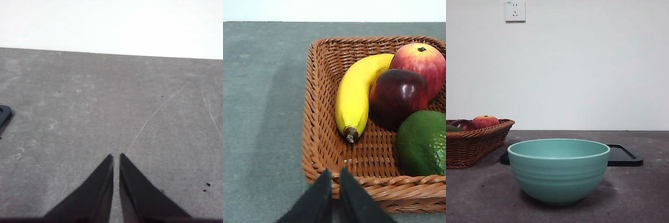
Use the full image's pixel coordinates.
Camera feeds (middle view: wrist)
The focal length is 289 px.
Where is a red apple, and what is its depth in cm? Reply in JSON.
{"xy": [420, 64], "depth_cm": 33.6}
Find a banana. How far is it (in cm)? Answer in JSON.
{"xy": [355, 94], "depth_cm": 31.9}
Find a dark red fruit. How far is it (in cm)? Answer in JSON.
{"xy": [397, 96], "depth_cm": 30.1}
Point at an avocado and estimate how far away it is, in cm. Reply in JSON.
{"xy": [433, 143], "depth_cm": 23.3}
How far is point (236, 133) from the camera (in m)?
0.338
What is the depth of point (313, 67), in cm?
34.4
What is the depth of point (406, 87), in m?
0.300
